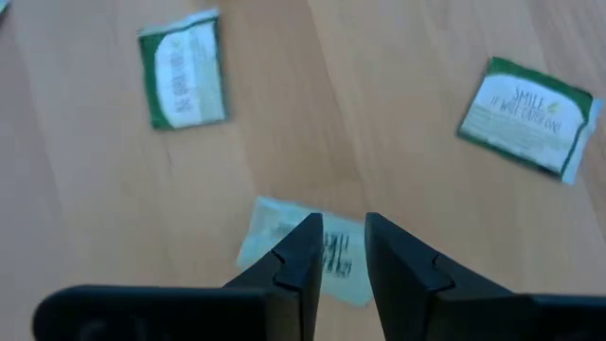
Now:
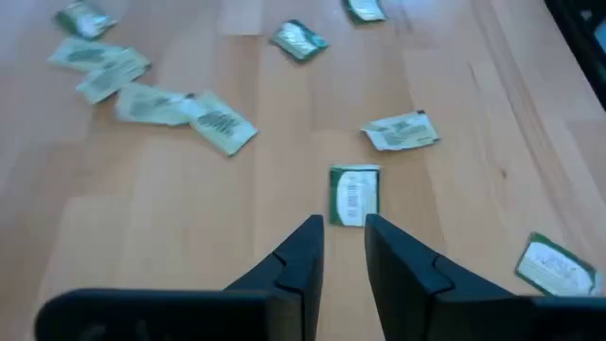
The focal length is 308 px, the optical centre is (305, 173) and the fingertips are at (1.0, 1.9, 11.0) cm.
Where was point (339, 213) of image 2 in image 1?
[164, 111]
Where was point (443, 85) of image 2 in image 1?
out of view
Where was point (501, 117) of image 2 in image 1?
out of view
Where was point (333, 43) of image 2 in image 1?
out of view
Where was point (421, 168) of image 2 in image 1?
[301, 4]
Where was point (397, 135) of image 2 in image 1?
out of view
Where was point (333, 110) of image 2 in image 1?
out of view
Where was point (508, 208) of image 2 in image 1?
[451, 28]
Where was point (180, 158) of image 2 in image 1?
out of view
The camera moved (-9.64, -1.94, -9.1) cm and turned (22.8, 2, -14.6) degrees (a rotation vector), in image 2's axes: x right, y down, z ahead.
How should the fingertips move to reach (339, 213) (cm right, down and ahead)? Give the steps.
Same point in image 1: (164, 111)
Lens distortion: small
Without the rotation = (164, 111) rotated by (-22.8, -2, 14.6) degrees = (159, 199)
Disparity in x = 159 − 339 = -180 px
Pixels from centre = 159 − 305 = -146 px
Depth = (focal length × move right − pixels from centre × move ahead) ÷ disparity = (308 × (-9.64) − (-146) × (-9.1)) ÷ (-180) = (-2969.12 − 1328.6) ÷ (-180) = -4297.72 ÷ (-180) = 23.9 cm
Right of the camera = (x − centre x) × depth ÷ focal length = (339 − 305) × 23.9 ÷ 308 = 2.6 cm
Down from the camera = (y − centre y) × depth ÷ focal length = (213 − 173) × 23.9 ÷ 308 = 3.1 cm
Offset = (right, down, depth) − fingertips = (2.6, 3.1, 23.9) − (1.0, 1.9, 11.0) = (1.6, 1.2, 12.9) cm
Is that point where the fingertips would close? no
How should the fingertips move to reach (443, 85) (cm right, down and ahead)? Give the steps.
Same point in image 1: out of view, so can't triangulate
Depth by eye ≈ 30.0 cm
Right of the camera ≈ 13.6 cm
Down from the camera ≈ -8.6 cm
Offset = (right, down, depth) − fingertips = (13.6, -8.6, 30.0) − (1.0, 1.9, 11.0) = (12.6, -10.5, 19.0) cm
Is that point where the fingertips would close? no
